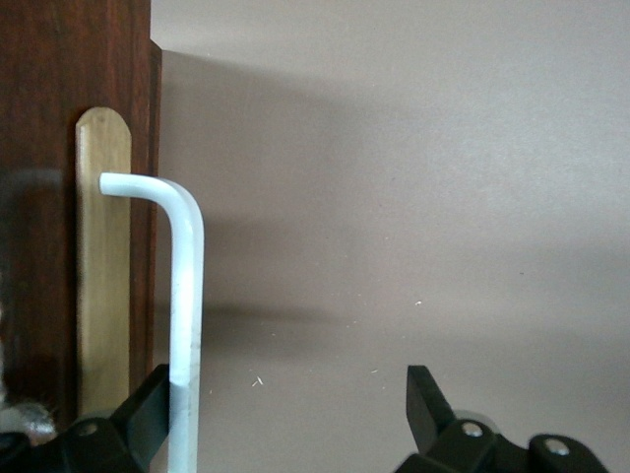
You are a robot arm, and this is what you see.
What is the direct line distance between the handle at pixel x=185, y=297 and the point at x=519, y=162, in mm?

239

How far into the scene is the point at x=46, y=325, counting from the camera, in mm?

126

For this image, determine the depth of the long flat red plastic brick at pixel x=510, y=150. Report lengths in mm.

long flat red plastic brick not found

